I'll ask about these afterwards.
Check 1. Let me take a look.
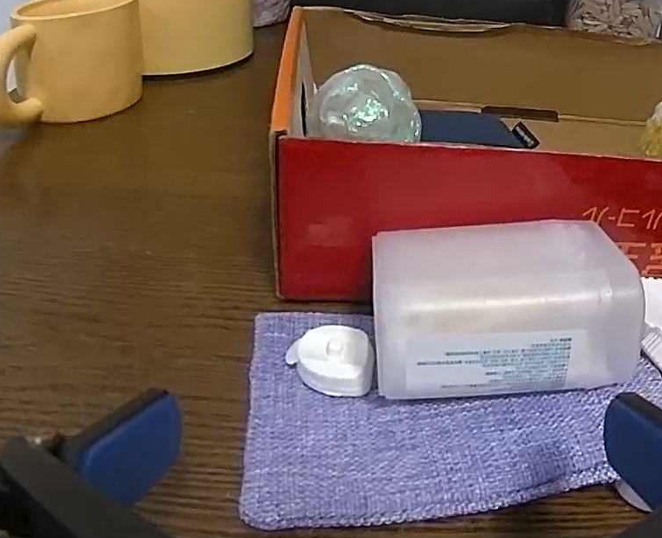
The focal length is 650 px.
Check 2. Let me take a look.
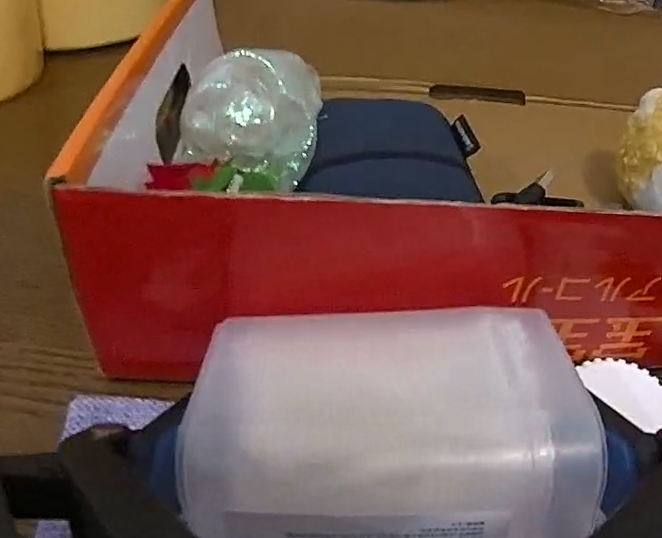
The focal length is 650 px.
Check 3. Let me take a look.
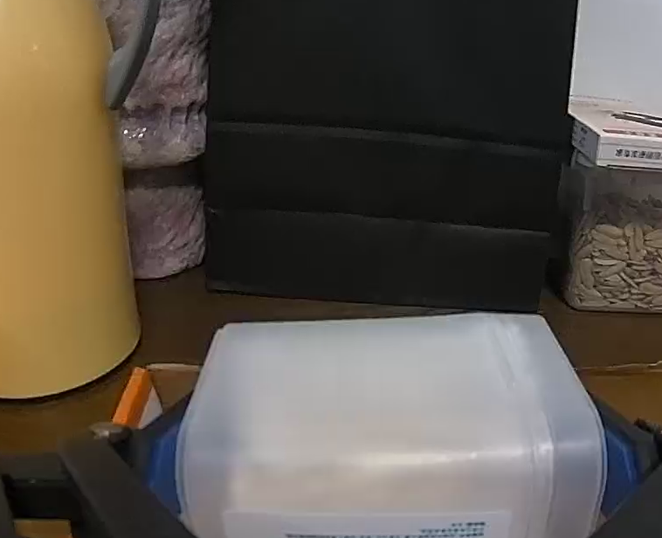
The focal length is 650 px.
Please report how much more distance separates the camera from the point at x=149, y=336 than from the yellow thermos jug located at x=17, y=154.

12.1 centimetres.

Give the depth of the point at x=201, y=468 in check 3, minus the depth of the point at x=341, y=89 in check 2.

-26.0 centimetres.

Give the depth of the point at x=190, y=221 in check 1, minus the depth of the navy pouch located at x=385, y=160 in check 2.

6.7 centimetres.

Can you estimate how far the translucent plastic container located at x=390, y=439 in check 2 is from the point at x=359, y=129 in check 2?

17.7 centimetres.

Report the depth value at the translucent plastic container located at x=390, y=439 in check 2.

11.5 centimetres.

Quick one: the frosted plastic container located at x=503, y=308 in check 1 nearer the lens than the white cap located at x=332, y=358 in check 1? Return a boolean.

True

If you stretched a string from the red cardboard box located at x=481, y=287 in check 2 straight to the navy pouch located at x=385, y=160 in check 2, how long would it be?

9.3 centimetres.

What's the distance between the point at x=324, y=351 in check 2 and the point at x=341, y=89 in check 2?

25.6 centimetres.

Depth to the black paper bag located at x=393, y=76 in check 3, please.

42.7 centimetres.

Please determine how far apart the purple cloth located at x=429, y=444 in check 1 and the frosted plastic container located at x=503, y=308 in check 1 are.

4.7 centimetres.

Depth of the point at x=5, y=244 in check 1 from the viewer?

29.1 centimetres.

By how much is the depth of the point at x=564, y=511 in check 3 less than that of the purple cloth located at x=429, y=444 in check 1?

8.9 centimetres.

